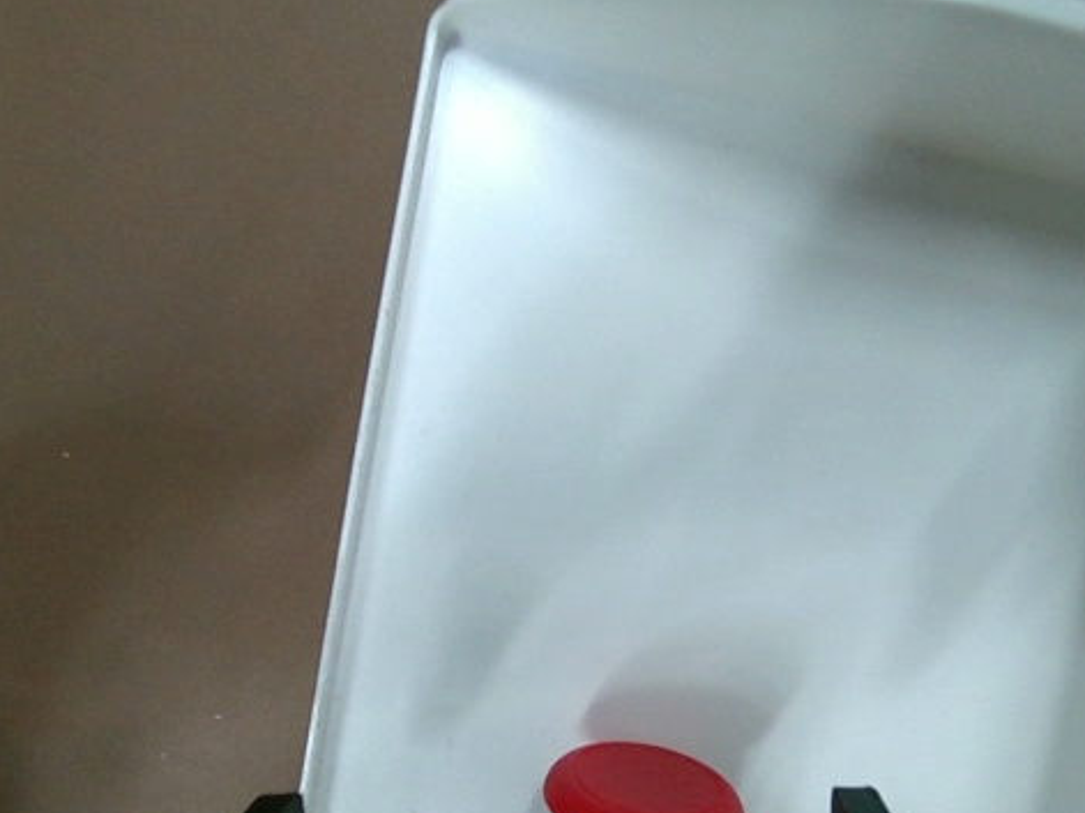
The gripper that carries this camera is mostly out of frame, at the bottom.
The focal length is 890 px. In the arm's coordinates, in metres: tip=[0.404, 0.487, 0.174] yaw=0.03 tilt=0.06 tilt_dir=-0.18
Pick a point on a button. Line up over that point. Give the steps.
Button: pixel (643, 802)
Where the gripper would land: (568, 794)
Error right in the picture ≈ 0.014 m
Error up in the picture ≈ -0.001 m
Picture right, in the arm's axes = (cos(yaw), sin(yaw)) = (cos(0.03), sin(0.03)) = (1.000, 0.030)
Picture up, in the arm's axes = (-sin(yaw), cos(yaw)) = (-0.030, 1.000)
Move = error right × picture right + error up × picture up = 0.014 × (1.000, 0.030) + (-0.001) × (-0.030, 1.000) = (0.014, -0.001) m
Goal = tip + move = (0.404, 0.487) + (0.014, -0.001) = (0.418, 0.486) m
Length of the move = √(0.014² + (-0.001)²) = 0.014 m
Lined up to begin with (within 0.02 m)? 0.014 < 0.02, so yes
